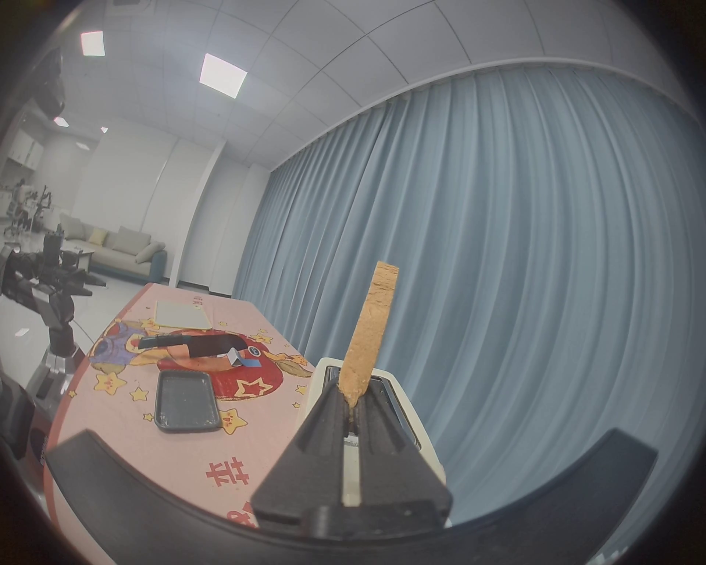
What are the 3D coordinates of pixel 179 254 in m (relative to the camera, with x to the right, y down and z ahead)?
(-2.980, -0.469, 2.561)

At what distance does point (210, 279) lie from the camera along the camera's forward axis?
332.3cm

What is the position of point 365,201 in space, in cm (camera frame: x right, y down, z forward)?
(9.2, -57.5, 130.0)

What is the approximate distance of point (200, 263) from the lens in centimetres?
314.5

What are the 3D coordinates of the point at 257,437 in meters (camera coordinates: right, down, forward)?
(-0.157, 0.255, 0.240)

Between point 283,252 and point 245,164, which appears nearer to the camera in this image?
point 283,252

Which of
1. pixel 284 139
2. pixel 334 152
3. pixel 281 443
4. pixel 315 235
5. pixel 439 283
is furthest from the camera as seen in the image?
pixel 284 139

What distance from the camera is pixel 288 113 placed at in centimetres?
187.4

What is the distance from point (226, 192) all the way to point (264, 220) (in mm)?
1329

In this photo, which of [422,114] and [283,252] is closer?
[422,114]

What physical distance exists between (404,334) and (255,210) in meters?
3.939

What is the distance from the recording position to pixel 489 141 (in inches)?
29.84

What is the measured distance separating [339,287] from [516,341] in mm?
1045

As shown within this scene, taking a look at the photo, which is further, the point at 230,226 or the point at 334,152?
the point at 230,226

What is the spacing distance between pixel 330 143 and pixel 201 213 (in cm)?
285.5

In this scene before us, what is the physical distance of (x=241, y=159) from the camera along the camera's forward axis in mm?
3209

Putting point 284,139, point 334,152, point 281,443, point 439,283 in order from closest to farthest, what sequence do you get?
1. point 281,443
2. point 439,283
3. point 334,152
4. point 284,139

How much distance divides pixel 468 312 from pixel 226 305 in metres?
1.145

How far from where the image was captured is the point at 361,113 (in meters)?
1.675

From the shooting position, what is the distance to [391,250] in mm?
1058

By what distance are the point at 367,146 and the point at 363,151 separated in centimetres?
5.8

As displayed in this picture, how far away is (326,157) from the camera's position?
6.379 feet

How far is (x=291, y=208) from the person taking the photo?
2276 mm
